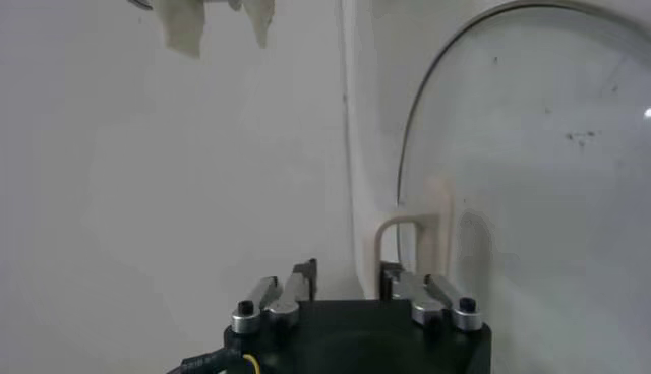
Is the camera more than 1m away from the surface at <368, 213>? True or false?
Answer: False
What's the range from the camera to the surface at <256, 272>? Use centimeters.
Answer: Around 61.5cm
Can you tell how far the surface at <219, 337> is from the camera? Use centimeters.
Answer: Around 63.0cm
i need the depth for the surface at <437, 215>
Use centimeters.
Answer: Around 25.6cm
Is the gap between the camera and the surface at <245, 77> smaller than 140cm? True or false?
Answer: True
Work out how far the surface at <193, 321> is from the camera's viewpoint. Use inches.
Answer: Around 24.3in
